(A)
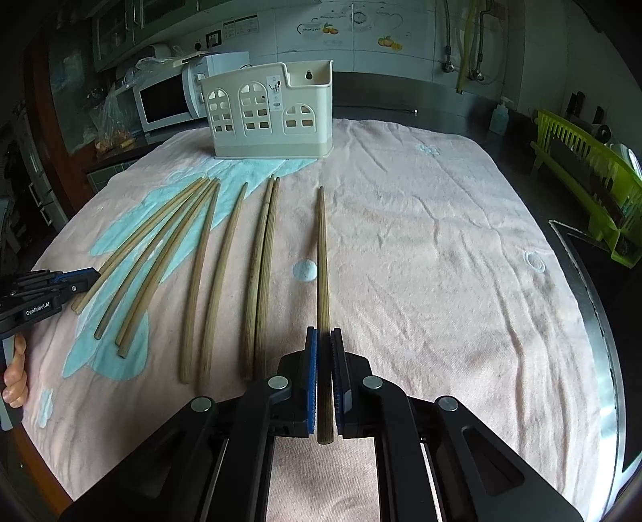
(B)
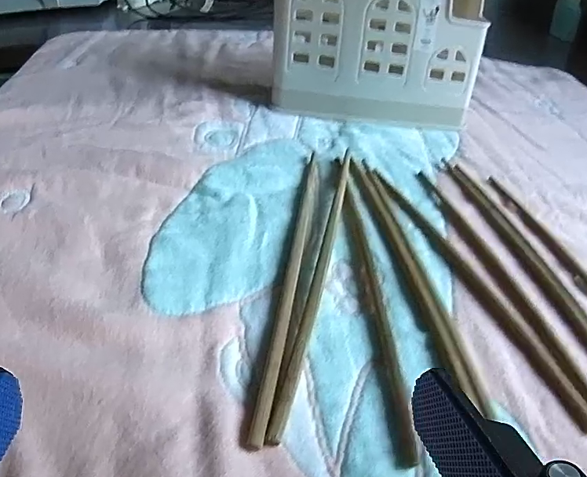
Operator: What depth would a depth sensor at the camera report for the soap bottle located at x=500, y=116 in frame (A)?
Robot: 59.1 centimeters
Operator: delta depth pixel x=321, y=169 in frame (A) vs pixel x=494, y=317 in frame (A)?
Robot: 14.9 centimeters
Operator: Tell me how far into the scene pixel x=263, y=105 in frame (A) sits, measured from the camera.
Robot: 27.1 centimeters
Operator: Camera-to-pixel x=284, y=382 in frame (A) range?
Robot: 7.7 centimeters
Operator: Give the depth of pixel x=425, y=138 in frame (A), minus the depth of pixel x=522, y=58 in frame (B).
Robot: -35.1 centimeters
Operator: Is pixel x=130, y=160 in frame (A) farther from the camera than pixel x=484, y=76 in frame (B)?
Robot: yes
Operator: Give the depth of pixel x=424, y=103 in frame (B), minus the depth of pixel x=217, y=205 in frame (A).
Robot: 17.0 centimeters
